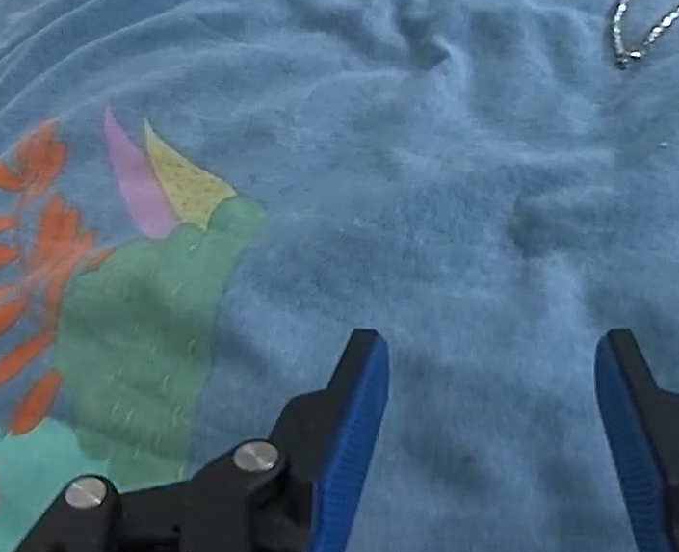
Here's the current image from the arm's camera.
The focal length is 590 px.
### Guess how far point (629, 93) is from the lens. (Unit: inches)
7.5 in

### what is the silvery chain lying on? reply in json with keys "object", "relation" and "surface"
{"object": "silvery chain", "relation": "on", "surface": "blue fabric"}

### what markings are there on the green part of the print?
short, light-coloured dashes

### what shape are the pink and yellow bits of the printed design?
pointed, like leaves or horns

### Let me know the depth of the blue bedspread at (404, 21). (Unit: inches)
9.1 in

